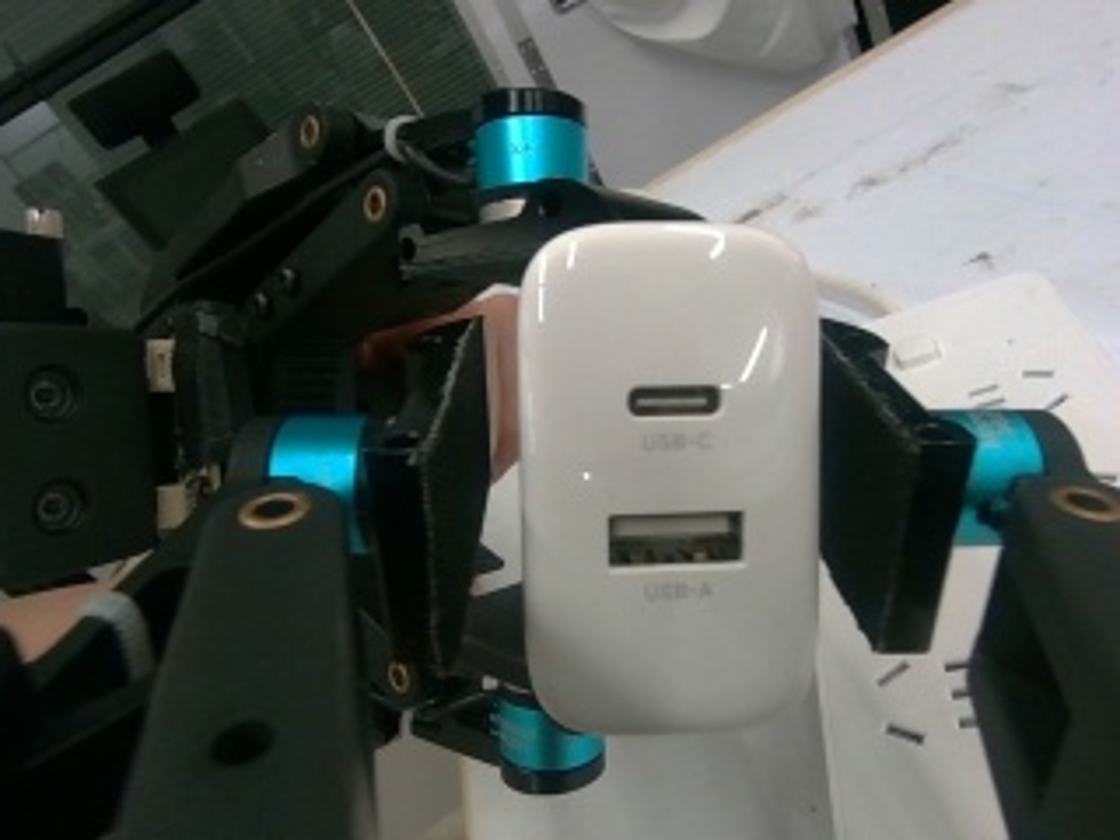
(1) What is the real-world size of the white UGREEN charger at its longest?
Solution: Best guess, 2.2 inches.
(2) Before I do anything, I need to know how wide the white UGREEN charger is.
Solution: 1.3 inches
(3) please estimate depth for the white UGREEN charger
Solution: Around 3.3 inches.
